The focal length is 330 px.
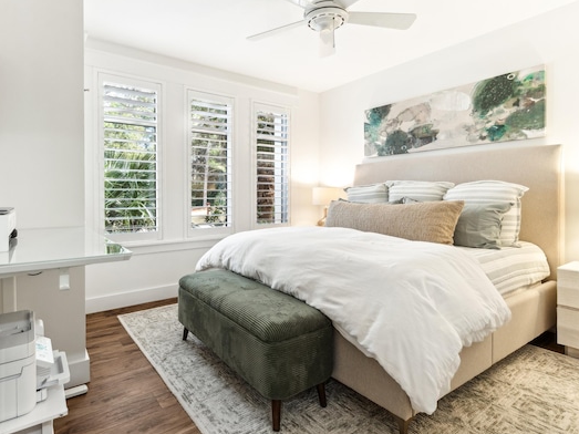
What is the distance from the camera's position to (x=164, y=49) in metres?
3.22

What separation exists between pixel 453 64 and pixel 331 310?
2.96 m

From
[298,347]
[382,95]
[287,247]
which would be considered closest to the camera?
[298,347]

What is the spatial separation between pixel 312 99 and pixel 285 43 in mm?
1598

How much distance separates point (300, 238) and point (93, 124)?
221 centimetres

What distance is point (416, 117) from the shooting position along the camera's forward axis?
3.66 meters

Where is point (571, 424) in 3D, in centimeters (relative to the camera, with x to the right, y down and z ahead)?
(132, 98, 167)

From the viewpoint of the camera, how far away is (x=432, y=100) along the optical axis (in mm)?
3539

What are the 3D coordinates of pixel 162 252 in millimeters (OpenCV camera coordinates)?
(-1336, 377, 3398)

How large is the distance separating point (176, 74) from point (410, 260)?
9.88 ft

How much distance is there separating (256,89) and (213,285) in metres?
2.83

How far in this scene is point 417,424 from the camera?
1598 millimetres

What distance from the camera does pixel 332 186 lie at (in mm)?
4650

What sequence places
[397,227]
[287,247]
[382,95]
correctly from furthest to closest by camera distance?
1. [382,95]
2. [397,227]
3. [287,247]

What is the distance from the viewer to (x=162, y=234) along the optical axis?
3.38m

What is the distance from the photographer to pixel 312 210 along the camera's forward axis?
15.8ft

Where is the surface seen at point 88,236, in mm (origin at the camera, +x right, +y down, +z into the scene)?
(-798, 77, 1263)

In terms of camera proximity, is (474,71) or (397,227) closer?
(397,227)

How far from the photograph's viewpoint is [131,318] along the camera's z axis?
283 cm

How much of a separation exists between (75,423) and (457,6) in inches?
144

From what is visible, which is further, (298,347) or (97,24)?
(97,24)

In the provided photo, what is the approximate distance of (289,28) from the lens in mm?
2411
